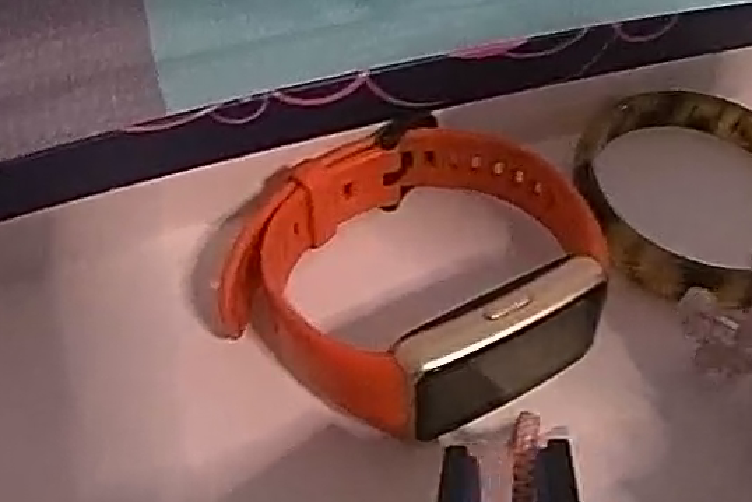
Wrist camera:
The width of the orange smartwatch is 2.7 in.
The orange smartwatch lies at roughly 5.7 in from the camera.
